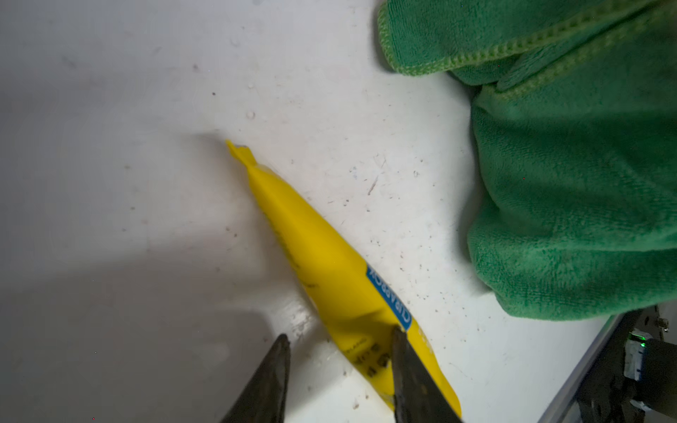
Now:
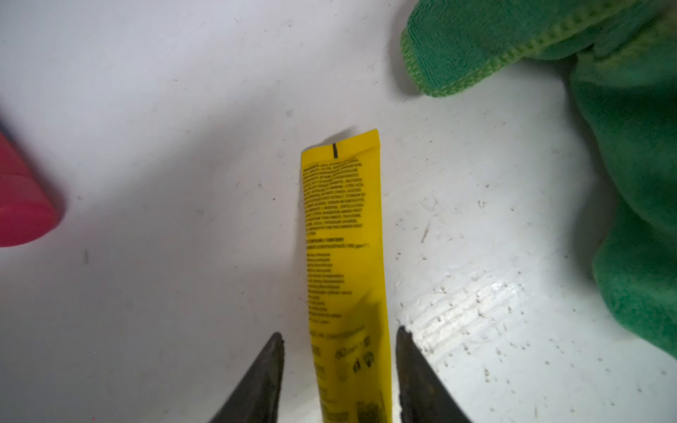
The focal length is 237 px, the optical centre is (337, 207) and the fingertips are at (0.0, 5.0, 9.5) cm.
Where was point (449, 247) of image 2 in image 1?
[388, 205]
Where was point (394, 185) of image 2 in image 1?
[354, 132]
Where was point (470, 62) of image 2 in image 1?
[430, 54]
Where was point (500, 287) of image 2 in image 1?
[418, 247]
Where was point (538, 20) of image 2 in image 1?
[487, 38]
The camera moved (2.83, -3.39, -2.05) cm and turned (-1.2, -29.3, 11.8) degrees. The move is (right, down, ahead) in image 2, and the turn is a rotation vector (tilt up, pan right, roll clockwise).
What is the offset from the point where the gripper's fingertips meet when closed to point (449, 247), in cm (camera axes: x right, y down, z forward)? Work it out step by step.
Same point in image 1: (388, 205)
Lens distortion: small
Without the rotation = (388, 205) rotated by (1.2, 29.3, -11.8) degrees = (542, 170)
Disparity in x = 542 - 449 = 93 px
Pixels from centre = 542 - 337 = 205 px
Depth = (focal length · move right - pixels from centre · move ahead) / disparity = (237 · 2.83 - 205 · (-2.05)) / 93 = (670.71 - (-420.25)) / 93 = 1090.96 / 93 = 11.7 cm
Right of the camera ≈ 5.5 cm
Down from the camera ≈ 1.8 cm
From the fingertips = (right, down, depth) - fingertips = (5.5, 1.8, 11.7) - (0.0, 5.0, 9.5) = (5.5, -3.2, 2.2) cm
Is that point where the fingertips would close? no
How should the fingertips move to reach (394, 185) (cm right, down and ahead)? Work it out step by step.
Same point in image 1: (354, 132)
Lens distortion: small
Without the rotation = (354, 132) rotated by (1.2, 29.3, -11.8) degrees = (472, 97)
Disparity in y = 97 - 185 = -88 px
Pixels from centre = 97 - 207 = -110 px
Depth = (focal length · move down - pixels from centre · move ahead) / disparity = (237 · (-3.39) - (-110) · (-2.05)) / (-88) = (-803.43 - 225.5) / (-88) = -1028.93 / (-88) = 11.7 cm
Right of the camera = (x - centre x) · depth / focal length = (394 - 337) · 11.7 / 237 = 2.8 cm
Down from the camera = (y - centre y) · depth / focal length = (185 - 207) · 11.7 / 237 = -1.1 cm
From the fingertips = (right, down, depth) - fingertips = (2.8, -1.1, 11.7) - (0.0, 5.0, 9.5) = (2.8, -6.1, 2.2) cm
Is that point where the fingertips would close? no
